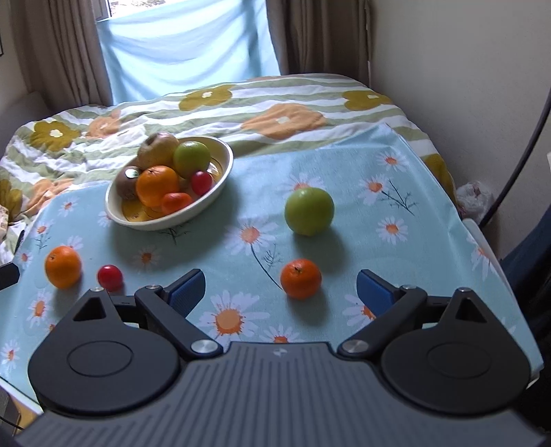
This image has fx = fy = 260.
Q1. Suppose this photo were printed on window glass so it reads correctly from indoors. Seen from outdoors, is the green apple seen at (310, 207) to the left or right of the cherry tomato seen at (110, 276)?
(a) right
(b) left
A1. b

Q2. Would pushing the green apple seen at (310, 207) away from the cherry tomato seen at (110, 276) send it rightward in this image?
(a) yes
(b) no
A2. a

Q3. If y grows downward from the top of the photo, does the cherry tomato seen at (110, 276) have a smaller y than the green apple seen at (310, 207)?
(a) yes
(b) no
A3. b

